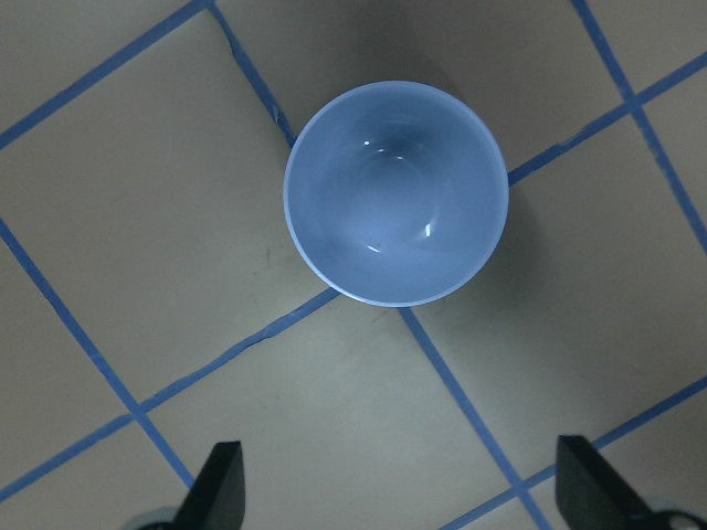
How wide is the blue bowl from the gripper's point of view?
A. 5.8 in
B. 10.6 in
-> A.
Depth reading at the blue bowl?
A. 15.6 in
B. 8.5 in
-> A.
